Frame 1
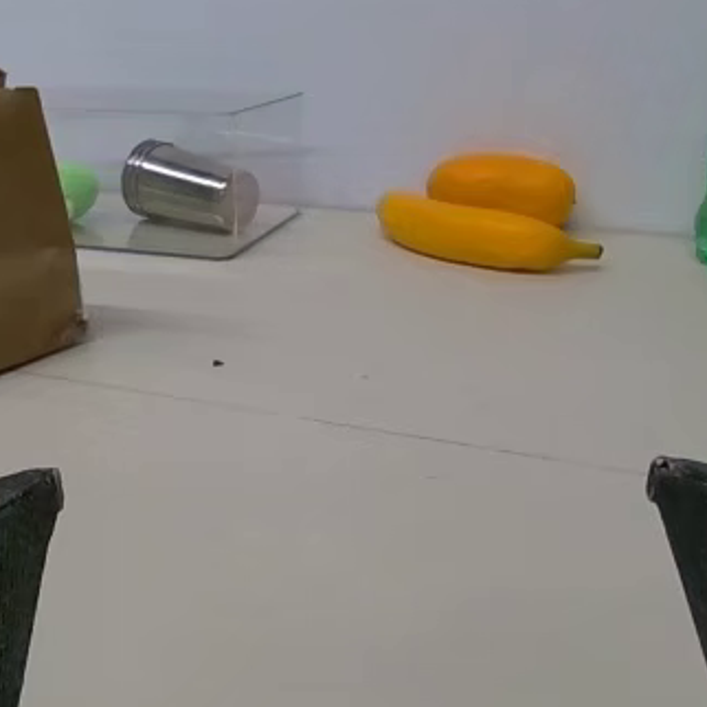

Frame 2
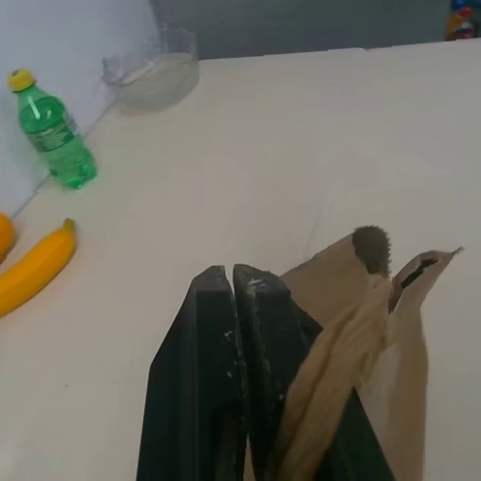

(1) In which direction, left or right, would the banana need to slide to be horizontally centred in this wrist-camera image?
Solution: Right
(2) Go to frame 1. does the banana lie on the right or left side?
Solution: Right
